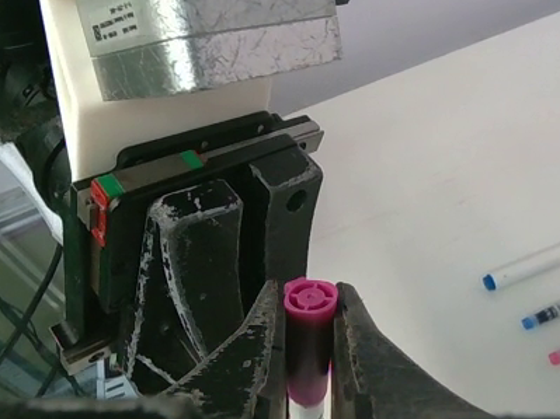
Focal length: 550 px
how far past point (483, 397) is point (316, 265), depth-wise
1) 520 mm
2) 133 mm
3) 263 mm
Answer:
2) 133 mm
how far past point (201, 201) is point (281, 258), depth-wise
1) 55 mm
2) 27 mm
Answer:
2) 27 mm
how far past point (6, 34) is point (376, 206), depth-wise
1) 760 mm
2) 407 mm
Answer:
2) 407 mm
